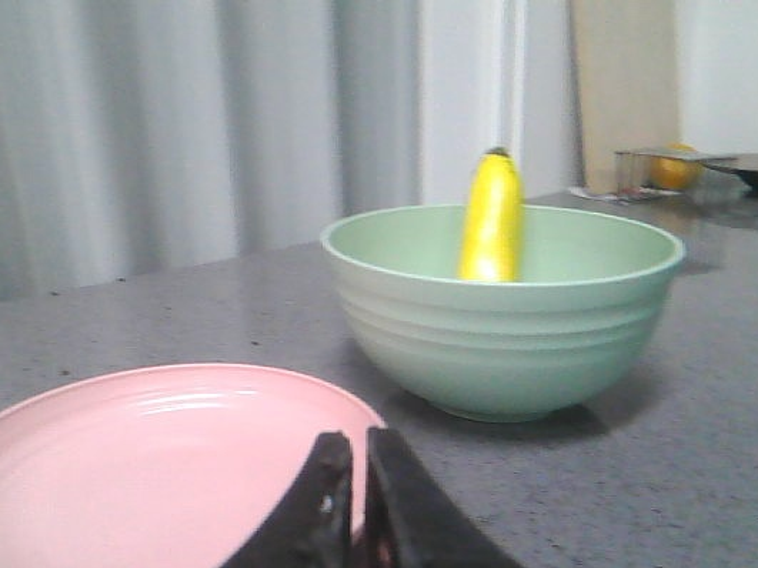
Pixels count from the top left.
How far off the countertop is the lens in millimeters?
191 millimeters
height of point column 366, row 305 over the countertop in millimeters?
78 millimeters
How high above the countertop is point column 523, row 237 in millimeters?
77 millimeters
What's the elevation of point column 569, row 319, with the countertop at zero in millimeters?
81 millimeters
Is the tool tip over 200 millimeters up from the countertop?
no
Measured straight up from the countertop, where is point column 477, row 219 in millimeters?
93 millimeters
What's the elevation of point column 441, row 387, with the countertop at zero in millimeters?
38 millimeters
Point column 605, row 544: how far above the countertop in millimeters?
0 millimeters
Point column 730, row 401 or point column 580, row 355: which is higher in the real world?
point column 580, row 355
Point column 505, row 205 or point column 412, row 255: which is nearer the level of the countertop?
point column 412, row 255
